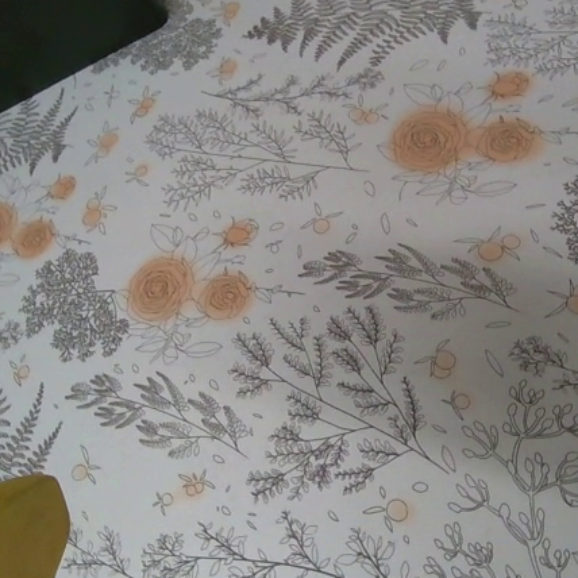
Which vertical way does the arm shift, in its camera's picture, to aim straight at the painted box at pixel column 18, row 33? In this camera frame, the fingers aim at the painted box once they move up.
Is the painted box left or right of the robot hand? With respect to the fingers, the painted box is located on the left.
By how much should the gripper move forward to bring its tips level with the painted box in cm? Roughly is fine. The forward distance from the fingertips along the gripper's axis to the painted box is 33 cm.
